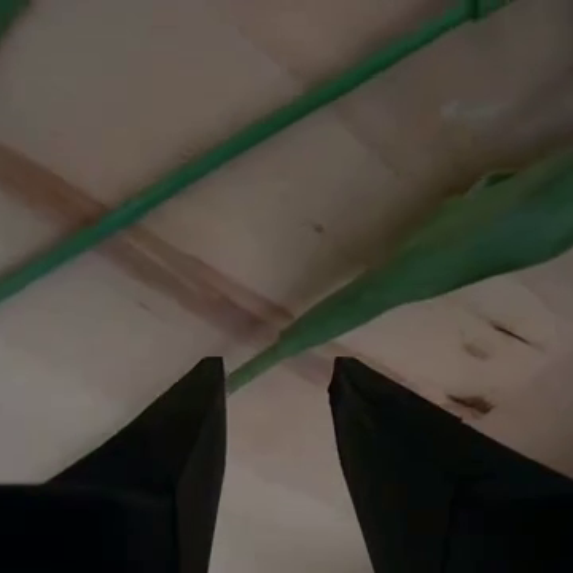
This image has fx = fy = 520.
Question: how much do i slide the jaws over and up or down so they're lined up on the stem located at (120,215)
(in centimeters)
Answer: 3.4 cm to the left, then 3.3 cm up

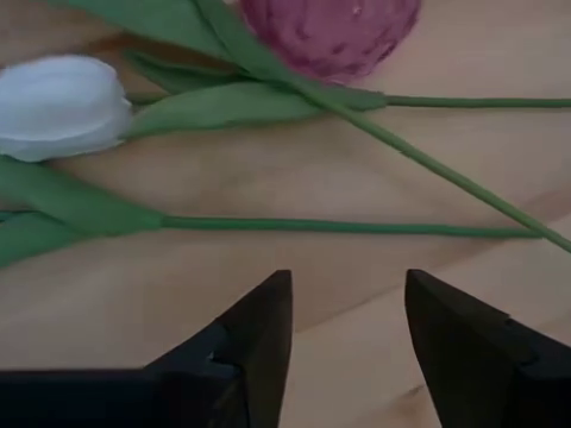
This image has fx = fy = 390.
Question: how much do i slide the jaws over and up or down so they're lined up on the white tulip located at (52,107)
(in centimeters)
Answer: 9.4 cm to the left, then 4.7 cm up

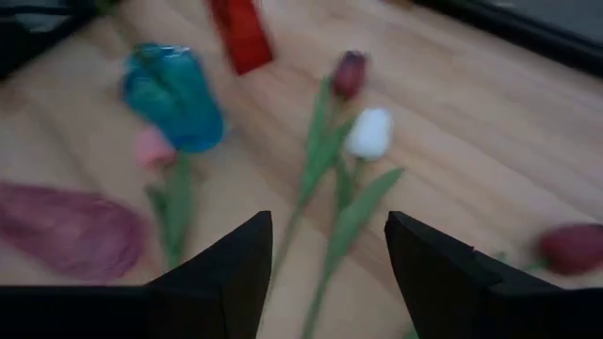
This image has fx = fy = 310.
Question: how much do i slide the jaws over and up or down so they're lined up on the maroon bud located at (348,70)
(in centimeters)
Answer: 2.9 cm to the right, then 4.4 cm up

